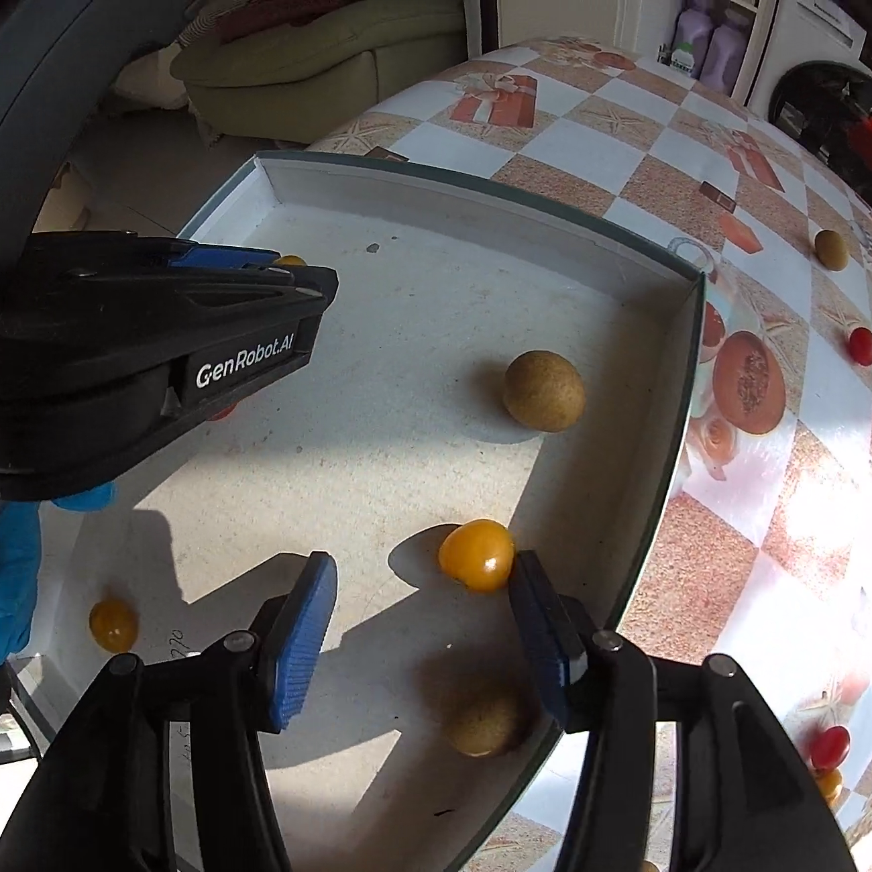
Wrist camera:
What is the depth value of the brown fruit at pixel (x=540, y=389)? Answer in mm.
118 mm.

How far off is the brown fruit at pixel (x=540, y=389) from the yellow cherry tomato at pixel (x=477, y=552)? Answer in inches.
2.0 in.

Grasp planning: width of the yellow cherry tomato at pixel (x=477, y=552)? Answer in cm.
2.0 cm.

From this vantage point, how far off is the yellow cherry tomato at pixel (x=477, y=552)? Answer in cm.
10.8 cm.

